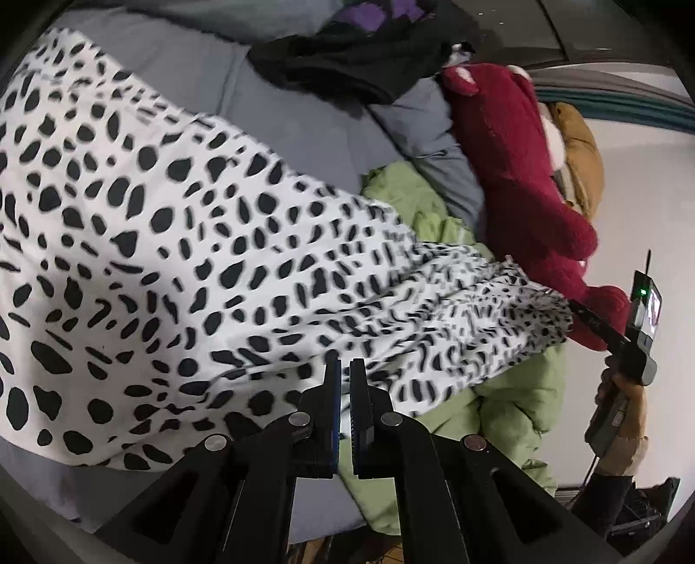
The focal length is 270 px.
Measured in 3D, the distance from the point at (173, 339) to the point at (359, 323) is 11 centimetres.
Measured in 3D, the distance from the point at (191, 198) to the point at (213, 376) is 10 centimetres.
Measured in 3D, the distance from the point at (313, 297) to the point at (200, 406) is 9 centimetres.
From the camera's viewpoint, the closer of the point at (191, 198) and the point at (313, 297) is the point at (191, 198).
